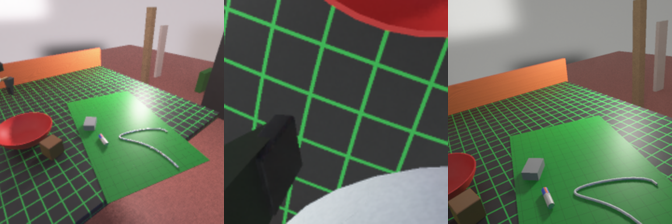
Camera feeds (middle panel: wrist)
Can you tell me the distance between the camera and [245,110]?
29.6 centimetres

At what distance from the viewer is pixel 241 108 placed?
0.974 feet

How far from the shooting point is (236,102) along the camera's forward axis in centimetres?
29.6

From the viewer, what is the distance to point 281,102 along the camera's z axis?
0.931 feet

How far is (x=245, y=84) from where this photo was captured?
0.287m

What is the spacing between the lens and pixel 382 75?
25.3 centimetres
